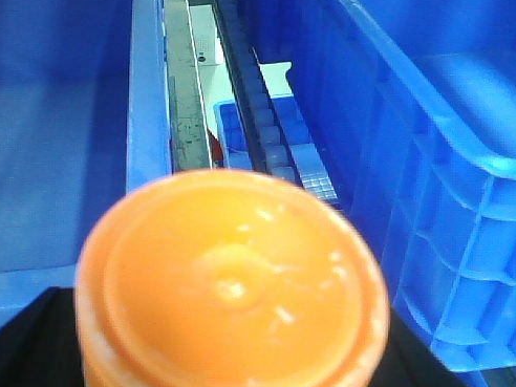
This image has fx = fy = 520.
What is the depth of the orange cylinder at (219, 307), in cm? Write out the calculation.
Actual size ~ 4.8 cm
Endpoints: (76, 307), (388, 307)
Apparent size = 388 - 76 = 312 px
Depth = focal length * actual size / apparent size = 520 * 4.8 / 312 = 8.0 cm
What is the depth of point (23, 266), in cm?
41.4
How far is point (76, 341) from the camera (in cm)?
9.3
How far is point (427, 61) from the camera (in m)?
0.650
